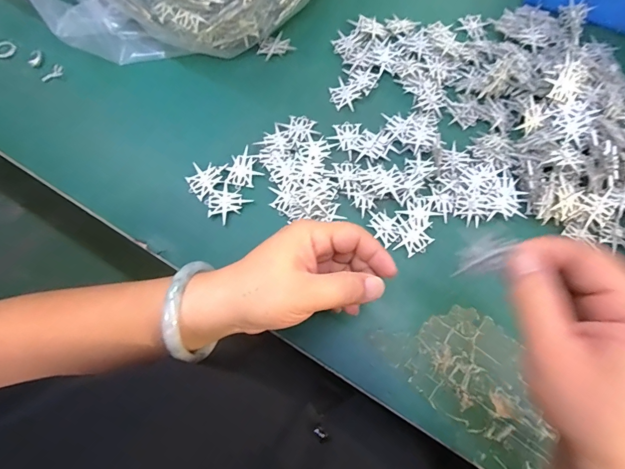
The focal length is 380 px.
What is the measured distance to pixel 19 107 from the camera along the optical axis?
0.414m

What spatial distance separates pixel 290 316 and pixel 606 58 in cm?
42.4

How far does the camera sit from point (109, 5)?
402mm

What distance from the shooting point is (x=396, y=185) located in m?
0.336

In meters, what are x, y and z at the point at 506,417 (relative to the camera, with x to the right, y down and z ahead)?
(0.155, 0.145, 0.289)

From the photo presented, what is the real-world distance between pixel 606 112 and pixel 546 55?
9.2cm

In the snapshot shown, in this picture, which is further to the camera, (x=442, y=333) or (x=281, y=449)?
(x=442, y=333)

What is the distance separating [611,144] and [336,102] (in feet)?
0.858

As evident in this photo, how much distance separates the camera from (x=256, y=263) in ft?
0.820

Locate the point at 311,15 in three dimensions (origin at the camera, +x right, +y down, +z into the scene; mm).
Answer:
(1, -241, 409)

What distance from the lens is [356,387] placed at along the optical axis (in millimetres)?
309

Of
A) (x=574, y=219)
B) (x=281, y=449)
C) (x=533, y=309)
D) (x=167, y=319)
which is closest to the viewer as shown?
(x=533, y=309)

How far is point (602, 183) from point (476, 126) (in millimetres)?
129

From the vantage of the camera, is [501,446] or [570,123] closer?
[501,446]

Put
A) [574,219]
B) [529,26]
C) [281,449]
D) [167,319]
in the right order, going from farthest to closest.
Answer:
[529,26] > [574,219] > [167,319] > [281,449]

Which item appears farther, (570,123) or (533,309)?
(570,123)

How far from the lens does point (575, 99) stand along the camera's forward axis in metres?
0.337

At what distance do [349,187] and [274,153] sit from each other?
0.259ft

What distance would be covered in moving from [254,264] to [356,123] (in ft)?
0.632

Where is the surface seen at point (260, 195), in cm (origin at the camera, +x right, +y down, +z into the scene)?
(-4.5, -3.6, 35.6)

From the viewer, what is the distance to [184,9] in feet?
1.160

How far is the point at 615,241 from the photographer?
1.031ft

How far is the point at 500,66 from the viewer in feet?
1.093
